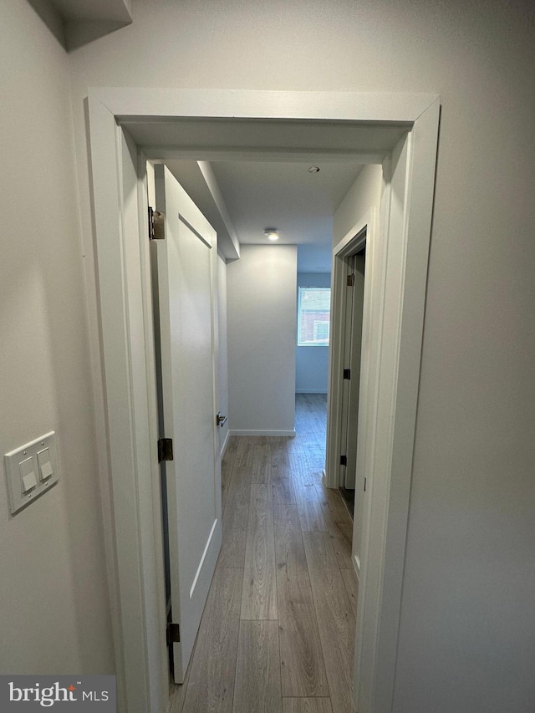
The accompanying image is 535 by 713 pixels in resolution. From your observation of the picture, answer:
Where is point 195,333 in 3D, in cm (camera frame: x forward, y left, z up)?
(129, 35, 11)

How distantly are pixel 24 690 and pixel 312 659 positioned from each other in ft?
3.90

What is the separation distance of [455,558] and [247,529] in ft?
4.92

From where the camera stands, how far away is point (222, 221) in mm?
2092

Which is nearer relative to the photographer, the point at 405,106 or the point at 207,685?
the point at 405,106

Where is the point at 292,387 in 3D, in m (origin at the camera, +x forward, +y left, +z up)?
(3.61, -0.33, -0.42)

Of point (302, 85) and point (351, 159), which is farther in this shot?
point (351, 159)

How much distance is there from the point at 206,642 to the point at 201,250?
1928mm

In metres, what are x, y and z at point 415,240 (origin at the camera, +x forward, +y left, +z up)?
(0.77, -0.43, 0.33)

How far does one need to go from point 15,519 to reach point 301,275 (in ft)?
18.6

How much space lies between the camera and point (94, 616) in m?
0.83

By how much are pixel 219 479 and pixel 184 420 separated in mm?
788

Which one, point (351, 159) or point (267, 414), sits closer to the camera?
point (351, 159)

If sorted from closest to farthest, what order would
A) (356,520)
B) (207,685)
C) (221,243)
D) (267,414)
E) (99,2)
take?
(99,2) → (207,685) → (356,520) → (221,243) → (267,414)

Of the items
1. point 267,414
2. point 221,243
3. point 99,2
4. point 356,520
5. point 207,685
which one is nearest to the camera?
point 99,2

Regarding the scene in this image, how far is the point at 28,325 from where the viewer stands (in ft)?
2.03

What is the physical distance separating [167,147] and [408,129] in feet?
2.31

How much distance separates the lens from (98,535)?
844 millimetres

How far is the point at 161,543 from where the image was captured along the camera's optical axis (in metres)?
1.01

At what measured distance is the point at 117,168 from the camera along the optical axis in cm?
74

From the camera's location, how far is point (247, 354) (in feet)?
11.6

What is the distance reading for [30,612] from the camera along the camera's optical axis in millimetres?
618

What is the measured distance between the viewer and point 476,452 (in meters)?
0.86
